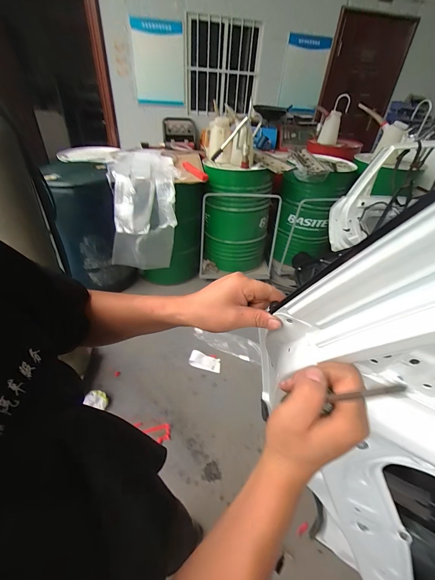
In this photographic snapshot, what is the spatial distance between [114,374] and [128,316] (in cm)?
141.6

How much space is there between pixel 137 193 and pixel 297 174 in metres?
1.185

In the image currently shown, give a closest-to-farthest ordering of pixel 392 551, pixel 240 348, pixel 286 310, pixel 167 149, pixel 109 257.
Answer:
pixel 286 310 → pixel 392 551 → pixel 240 348 → pixel 109 257 → pixel 167 149

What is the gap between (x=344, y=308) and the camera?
240mm

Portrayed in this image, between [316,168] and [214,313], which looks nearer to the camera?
[214,313]

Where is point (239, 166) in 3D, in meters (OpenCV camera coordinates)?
(0.160, -0.909, 1.958)

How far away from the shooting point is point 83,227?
181.0 centimetres

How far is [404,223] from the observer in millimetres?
154

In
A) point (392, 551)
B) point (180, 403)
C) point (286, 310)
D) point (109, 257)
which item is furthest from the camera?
point (109, 257)

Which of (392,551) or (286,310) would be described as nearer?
(286,310)

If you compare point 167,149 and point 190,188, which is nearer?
point 190,188

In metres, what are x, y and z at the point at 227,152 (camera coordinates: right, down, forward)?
(0.073, -1.011, 1.949)

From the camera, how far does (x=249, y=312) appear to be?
1.022 feet

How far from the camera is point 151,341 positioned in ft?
5.749

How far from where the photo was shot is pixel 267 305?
0.329 meters

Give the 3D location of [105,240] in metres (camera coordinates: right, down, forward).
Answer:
(-0.798, -0.352, 1.901)

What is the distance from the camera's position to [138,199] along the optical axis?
175.3 centimetres

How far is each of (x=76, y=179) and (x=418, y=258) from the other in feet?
6.260

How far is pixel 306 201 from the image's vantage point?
2080mm

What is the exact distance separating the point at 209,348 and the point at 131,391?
546 millimetres

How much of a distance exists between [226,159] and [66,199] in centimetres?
114.1

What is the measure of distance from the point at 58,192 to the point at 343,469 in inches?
74.16

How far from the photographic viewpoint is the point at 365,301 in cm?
22.0
